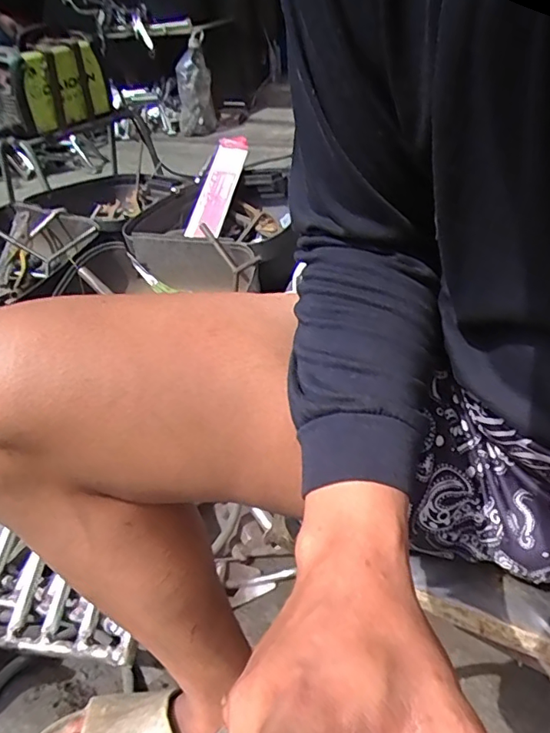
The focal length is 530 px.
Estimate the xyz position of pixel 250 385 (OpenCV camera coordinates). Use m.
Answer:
(-0.016, 0.012, 0.350)

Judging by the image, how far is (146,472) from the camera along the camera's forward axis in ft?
1.106

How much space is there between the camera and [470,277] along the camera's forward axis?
0.985ft

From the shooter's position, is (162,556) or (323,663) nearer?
(323,663)

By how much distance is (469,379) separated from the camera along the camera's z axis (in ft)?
1.190

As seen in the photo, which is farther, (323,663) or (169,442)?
(169,442)

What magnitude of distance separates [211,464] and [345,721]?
0.608 ft

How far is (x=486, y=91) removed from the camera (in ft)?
0.720

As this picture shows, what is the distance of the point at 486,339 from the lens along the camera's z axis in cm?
34.7

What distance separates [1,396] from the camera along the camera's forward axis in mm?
292

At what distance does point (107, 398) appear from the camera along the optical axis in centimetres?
31.0

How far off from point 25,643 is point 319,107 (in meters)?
0.712

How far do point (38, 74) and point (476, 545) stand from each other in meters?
1.531

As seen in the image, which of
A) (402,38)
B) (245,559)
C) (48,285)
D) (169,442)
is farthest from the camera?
(48,285)

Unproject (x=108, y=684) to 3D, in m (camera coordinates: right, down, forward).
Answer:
(-0.216, 0.413, 0.690)

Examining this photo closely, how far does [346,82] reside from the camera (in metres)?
0.271

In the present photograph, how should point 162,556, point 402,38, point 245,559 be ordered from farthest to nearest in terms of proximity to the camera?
point 245,559 → point 162,556 → point 402,38

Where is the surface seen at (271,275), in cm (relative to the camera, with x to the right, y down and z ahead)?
(-0.7, -17.3, 100.8)

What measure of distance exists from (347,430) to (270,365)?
91 millimetres

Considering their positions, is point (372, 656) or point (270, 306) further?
point (270, 306)

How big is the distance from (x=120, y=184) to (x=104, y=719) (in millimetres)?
1406

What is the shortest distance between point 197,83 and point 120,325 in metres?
2.461

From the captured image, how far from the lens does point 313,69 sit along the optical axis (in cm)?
28.3
